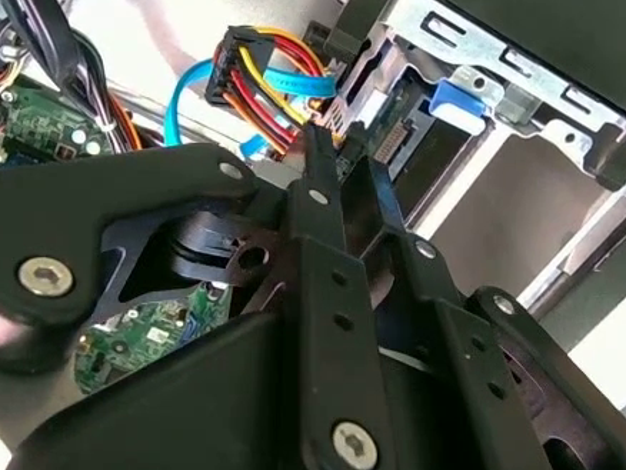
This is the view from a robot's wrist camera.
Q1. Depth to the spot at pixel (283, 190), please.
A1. 12.0 centimetres

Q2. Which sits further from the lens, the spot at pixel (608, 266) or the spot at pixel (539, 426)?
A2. the spot at pixel (608, 266)

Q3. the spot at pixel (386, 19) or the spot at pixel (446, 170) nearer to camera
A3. the spot at pixel (386, 19)

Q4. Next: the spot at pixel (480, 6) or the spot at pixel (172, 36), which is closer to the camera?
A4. the spot at pixel (480, 6)

